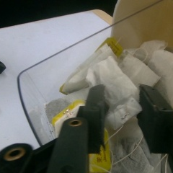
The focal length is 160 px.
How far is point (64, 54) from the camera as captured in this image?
356mm

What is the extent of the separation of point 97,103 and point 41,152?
0.106ft

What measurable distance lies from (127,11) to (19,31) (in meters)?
0.338

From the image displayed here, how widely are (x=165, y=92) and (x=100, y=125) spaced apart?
0.264 feet

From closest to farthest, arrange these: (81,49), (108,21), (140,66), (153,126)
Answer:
1. (153,126)
2. (140,66)
3. (81,49)
4. (108,21)

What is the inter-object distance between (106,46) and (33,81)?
0.218 m

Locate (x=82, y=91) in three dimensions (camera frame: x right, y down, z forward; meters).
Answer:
(-0.003, 0.004, 0.131)

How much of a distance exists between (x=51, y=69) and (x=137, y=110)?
0.853ft

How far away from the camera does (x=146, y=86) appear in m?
0.092

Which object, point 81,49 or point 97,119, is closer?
point 97,119

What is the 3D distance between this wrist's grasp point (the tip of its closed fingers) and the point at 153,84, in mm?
31

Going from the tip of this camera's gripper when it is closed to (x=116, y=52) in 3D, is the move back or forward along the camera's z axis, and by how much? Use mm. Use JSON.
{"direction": "forward", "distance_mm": 26}

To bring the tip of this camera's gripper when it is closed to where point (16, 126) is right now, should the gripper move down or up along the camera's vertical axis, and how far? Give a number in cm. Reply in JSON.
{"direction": "down", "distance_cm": 5.2}

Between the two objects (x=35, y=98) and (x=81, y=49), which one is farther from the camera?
(x=81, y=49)

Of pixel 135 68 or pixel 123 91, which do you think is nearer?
pixel 123 91

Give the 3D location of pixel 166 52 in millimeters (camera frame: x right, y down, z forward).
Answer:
(70, -29, 129)

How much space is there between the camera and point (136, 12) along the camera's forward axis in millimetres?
136

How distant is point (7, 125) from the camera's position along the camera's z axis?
244 mm

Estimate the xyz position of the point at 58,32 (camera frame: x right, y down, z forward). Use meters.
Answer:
(-0.071, -0.138, 0.409)

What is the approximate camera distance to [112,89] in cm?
9.3

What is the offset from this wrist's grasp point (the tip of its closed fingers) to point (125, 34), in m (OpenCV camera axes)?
(0.013, -0.056, 0.034)

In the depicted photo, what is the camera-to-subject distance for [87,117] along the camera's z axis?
7.4 cm

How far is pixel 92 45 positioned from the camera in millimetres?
386

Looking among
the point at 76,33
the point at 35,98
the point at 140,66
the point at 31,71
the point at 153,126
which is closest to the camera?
the point at 153,126

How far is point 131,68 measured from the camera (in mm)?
128

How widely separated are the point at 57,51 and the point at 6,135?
0.653ft

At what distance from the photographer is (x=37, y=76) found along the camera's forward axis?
308 mm
